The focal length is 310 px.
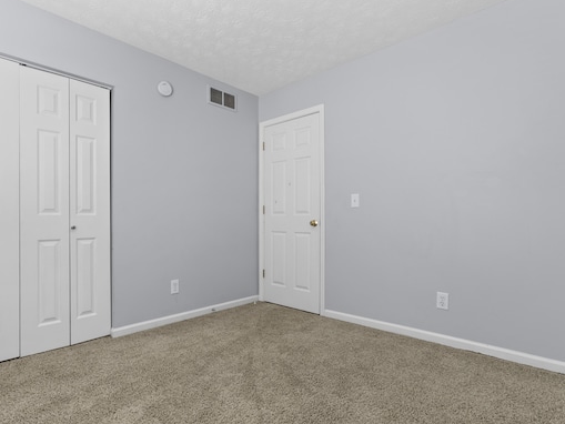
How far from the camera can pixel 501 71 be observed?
240cm

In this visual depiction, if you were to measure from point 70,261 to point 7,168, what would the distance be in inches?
31.2

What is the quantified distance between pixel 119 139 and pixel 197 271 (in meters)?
1.46

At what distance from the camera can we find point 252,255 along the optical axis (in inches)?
149

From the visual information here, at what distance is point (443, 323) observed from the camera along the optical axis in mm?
2593

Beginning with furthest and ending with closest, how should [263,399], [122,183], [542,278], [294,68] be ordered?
[294,68] > [122,183] > [542,278] > [263,399]

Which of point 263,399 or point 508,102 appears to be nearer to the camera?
point 263,399

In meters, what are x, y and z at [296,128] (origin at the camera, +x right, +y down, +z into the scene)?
(0.15, -0.94, 3.57)

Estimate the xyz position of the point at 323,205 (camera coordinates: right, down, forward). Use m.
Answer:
(0.41, -0.06, 3.32)

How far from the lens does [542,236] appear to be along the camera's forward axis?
7.34 ft

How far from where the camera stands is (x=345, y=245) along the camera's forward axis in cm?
316

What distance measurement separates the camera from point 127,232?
2.65 metres

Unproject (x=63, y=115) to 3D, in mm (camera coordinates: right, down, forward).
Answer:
(-1702, -744, 2321)

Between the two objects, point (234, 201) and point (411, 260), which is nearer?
point (411, 260)

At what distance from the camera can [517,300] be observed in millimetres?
2307

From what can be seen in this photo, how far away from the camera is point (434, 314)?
264cm

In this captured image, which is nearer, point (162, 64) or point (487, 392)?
point (487, 392)

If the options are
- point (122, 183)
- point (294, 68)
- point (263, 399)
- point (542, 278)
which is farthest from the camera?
point (294, 68)

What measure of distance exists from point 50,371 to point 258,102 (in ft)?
11.0

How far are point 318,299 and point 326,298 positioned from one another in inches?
4.3

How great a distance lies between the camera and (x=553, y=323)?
2.19m

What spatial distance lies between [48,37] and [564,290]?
13.0 ft

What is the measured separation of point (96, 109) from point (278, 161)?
1943 mm
